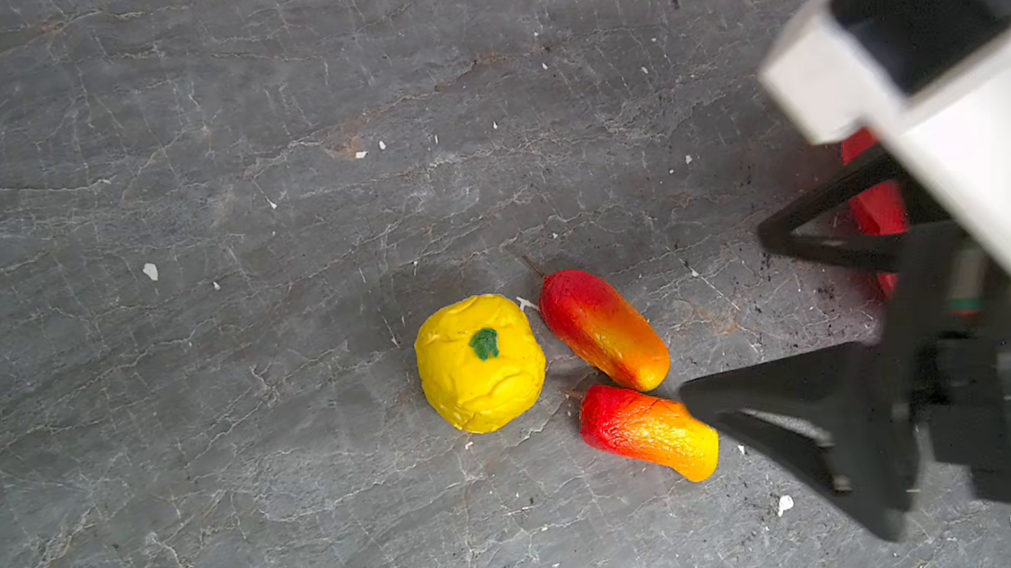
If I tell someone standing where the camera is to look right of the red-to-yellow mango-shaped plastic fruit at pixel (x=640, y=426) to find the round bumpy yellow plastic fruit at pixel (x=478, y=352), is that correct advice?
No
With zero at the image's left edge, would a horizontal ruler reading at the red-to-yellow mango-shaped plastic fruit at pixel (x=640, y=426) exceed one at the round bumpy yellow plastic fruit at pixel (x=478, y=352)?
Yes
